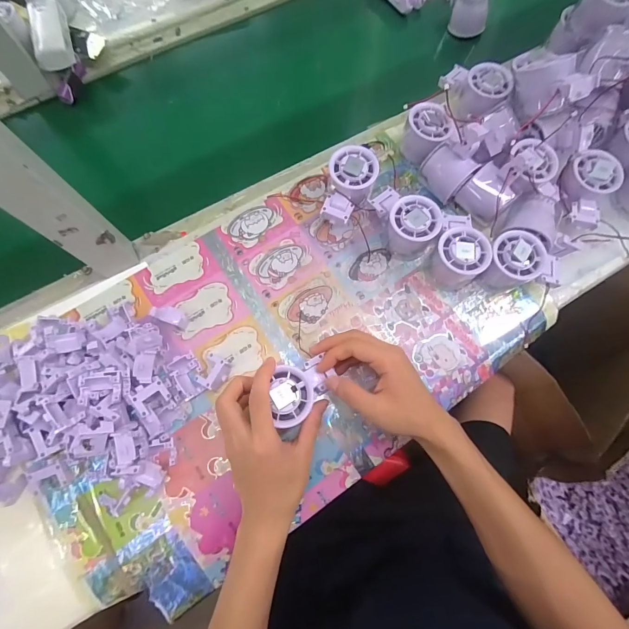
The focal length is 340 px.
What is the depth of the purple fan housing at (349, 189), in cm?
42.5
